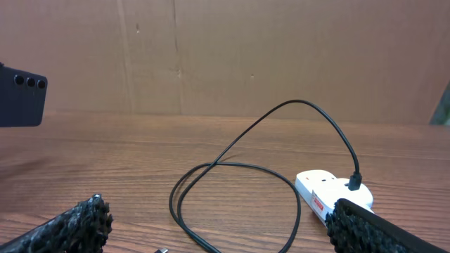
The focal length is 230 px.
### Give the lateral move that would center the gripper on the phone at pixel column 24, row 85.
29.8 cm left

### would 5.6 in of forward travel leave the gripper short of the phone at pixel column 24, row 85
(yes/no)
yes

